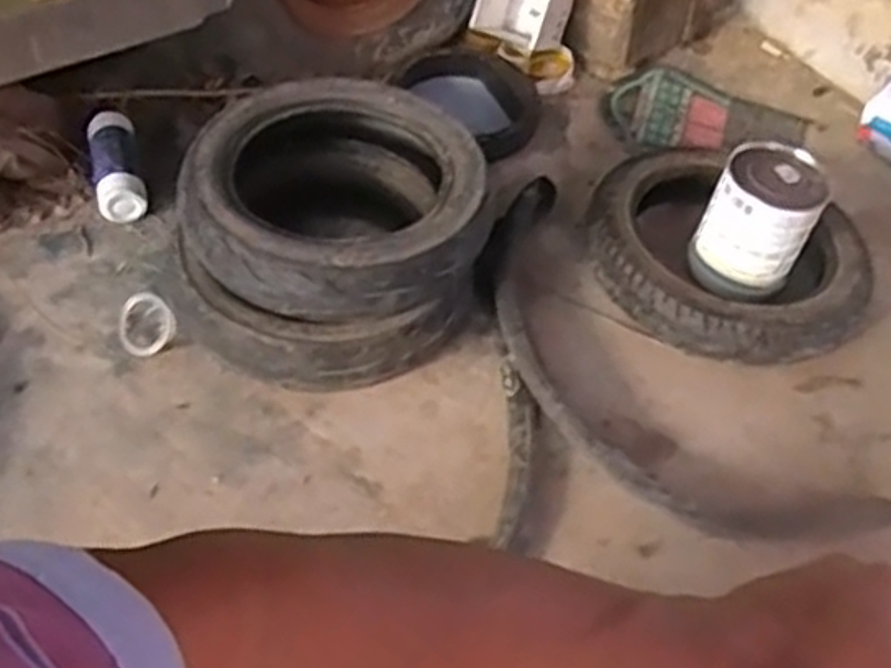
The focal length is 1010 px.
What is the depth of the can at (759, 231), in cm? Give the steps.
Edge pixels: (794, 147), (724, 296)
True size ≈ 21.4 cm
Size in pixels = √((794 − 724)² + (296 − 147)²) = 165 px
Depth = focal length × true size / size in pixels = 1010 × 21.4 / 165 = 131.0 cm
